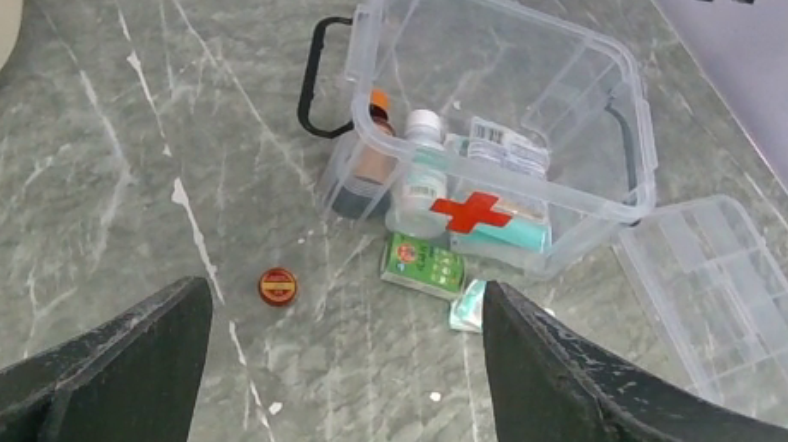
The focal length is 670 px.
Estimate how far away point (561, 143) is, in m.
0.588
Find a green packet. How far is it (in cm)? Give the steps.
Position in the image: (417, 264)
Opposite edges: (384, 255), (464, 278)
Apparent size = √((464 − 384)² + (278 − 255)²) = 83 px
True size ≈ 6.3 cm
Distance = focal length × true size ÷ apparent size = 670 × 6.3 ÷ 83 = 50.9 cm
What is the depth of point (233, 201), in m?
0.486
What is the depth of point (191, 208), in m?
0.473
